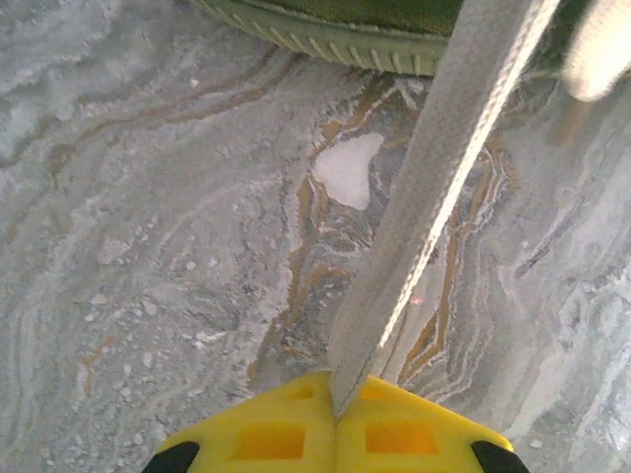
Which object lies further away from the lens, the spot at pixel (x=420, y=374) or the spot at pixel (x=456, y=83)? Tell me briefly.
The spot at pixel (x=420, y=374) is farther.
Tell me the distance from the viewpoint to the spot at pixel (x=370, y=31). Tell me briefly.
The camera is 9.6cm from the spot at pixel (x=370, y=31).
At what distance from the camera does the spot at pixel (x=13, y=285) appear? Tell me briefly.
About 14.1cm from the camera.
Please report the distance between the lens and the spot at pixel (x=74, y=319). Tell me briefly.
I'd say 13.7cm.
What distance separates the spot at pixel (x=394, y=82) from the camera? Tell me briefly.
I'd say 12.0cm.
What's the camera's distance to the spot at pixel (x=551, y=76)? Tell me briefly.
Approximately 11.1cm.
